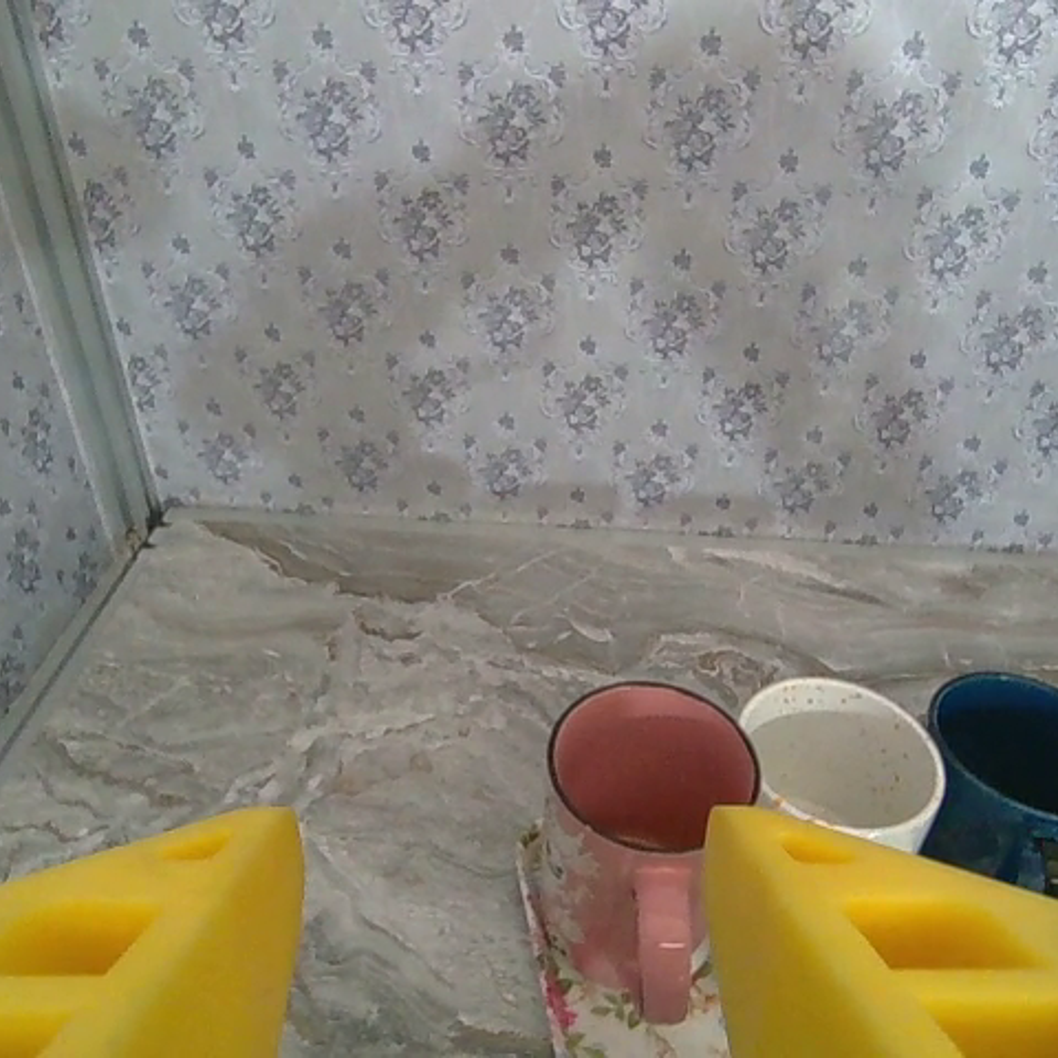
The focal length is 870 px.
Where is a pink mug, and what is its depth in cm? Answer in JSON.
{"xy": [644, 754], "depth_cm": 39.3}
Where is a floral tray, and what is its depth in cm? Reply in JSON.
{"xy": [596, 1023], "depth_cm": 38.1}
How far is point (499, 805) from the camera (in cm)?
47.8
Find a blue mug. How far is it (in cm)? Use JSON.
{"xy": [1041, 772], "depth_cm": 43.2}
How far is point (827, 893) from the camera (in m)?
0.07
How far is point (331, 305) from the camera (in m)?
0.62
